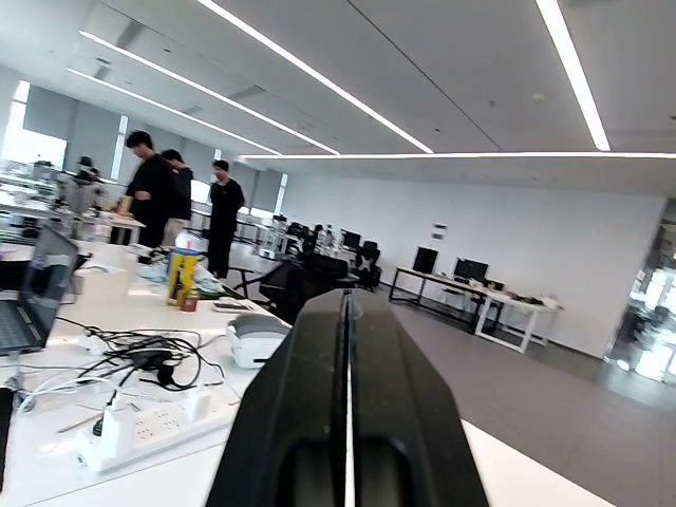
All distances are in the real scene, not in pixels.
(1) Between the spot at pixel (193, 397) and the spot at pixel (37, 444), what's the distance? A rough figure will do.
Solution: 22cm
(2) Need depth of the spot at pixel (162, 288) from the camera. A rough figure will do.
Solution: 130cm
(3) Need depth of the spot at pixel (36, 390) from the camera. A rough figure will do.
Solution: 56cm
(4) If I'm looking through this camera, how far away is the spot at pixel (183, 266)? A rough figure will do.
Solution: 112cm
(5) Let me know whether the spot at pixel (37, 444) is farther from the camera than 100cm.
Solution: no
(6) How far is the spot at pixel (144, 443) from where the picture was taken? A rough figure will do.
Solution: 48cm
